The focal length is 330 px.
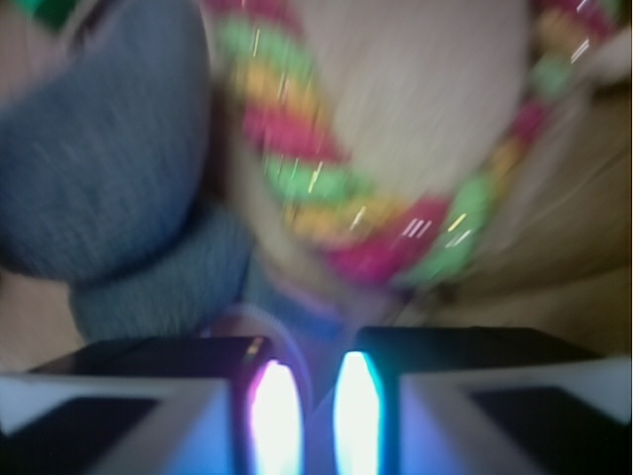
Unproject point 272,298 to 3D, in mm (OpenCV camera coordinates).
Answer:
(-7, 14, 79)

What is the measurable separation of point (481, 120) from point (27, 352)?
0.140 m

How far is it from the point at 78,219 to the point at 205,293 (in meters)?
0.028

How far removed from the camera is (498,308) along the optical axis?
7.1 centimetres

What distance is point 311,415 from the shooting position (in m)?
0.075

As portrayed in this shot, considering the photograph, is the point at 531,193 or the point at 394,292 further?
the point at 394,292

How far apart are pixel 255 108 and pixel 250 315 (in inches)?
1.85

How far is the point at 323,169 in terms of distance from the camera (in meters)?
0.063

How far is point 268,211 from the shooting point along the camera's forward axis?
0.257ft

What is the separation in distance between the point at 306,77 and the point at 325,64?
1.4 centimetres

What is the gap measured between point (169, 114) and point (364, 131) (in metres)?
0.042

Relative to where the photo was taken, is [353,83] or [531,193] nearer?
[531,193]

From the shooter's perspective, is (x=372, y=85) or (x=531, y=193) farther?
(x=372, y=85)

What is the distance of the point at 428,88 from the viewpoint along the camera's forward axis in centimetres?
7.1

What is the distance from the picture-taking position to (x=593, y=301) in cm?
6.7

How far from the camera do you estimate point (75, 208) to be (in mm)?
49

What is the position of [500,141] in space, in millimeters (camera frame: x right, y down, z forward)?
(43, -22, 68)

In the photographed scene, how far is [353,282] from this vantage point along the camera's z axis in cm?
7.6

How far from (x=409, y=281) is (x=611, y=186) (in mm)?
39

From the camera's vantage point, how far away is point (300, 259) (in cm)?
7.8

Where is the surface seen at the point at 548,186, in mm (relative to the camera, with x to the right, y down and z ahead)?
(40, -9, 50)
